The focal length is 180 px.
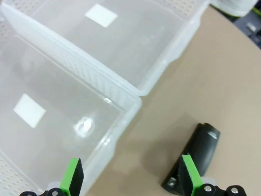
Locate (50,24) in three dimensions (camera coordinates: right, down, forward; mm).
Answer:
(-148, -138, 294)

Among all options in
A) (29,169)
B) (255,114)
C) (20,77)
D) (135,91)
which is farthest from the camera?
(255,114)

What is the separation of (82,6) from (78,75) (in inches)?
5.66

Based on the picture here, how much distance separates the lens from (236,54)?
1.043 ft

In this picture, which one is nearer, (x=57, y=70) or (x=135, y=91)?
(x=135, y=91)

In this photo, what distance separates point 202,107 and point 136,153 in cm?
13.2

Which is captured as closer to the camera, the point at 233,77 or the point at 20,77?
the point at 20,77

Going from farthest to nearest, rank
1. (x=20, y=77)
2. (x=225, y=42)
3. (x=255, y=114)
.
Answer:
(x=225, y=42), (x=255, y=114), (x=20, y=77)

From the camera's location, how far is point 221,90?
297mm

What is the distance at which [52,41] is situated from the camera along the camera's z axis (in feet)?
0.73

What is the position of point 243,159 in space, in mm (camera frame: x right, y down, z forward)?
(209, 109, 274)

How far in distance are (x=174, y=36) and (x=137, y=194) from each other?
0.884ft

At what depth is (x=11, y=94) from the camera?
10.34 inches

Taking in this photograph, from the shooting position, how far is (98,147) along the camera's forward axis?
0.26 metres

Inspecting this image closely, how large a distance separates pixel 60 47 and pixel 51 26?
0.356ft

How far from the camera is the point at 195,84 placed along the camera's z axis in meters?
0.29

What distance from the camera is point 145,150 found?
0.27 meters

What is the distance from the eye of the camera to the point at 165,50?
29.6cm

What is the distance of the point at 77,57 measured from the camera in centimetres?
21.7

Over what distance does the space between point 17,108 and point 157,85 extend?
0.771ft

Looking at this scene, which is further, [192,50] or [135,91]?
[192,50]

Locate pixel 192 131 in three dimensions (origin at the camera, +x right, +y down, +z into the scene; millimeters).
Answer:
(99, 52, 277)

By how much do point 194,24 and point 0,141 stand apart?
0.36m
